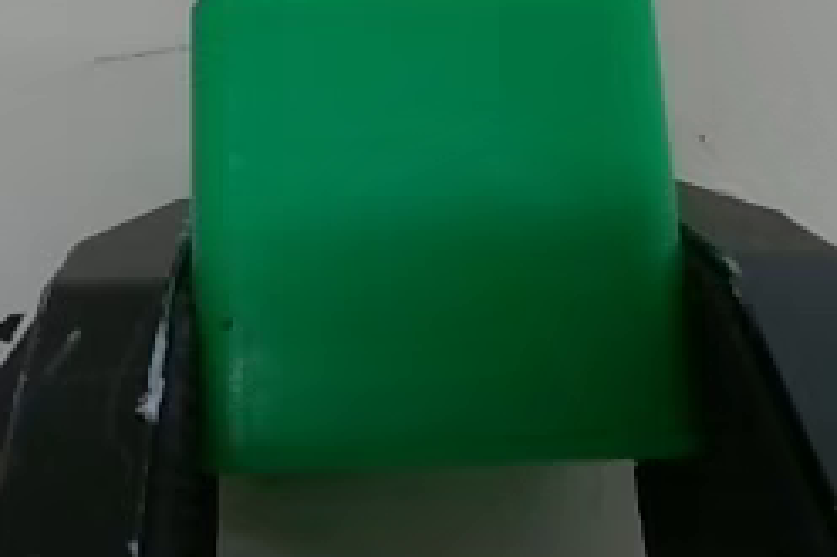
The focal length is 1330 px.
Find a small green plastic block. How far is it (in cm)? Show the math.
Position in the image: (437, 217)
Endpoints: (194, 234), (680, 214)
Span in pixels = √((680 - 194)² + (234 - 214)²) = 486 px
True span ≈ 2.9 cm
Depth = focal length × true span / span in pixels = 1330 × 2.9 / 486 = 7.9 cm
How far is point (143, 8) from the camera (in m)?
0.108
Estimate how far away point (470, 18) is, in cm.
8.2
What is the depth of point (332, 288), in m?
0.077
